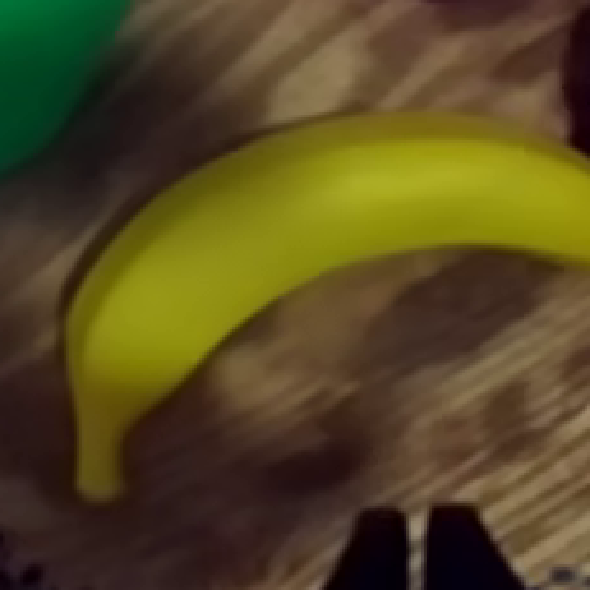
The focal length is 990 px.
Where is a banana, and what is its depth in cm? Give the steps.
Position in the image: (343, 192)
Edges: (70, 368), (576, 153)
Size in pixels = √((576 - 70)² + (368 - 153)²) = 550 px
Actual size ≈ 12.9 cm
Depth = focal length · actual size / size in pixels = 990 · 12.9 / 550 = 23.2 cm
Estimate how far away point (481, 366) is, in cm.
26.9
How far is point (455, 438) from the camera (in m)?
0.270
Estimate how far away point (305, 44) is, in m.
0.245
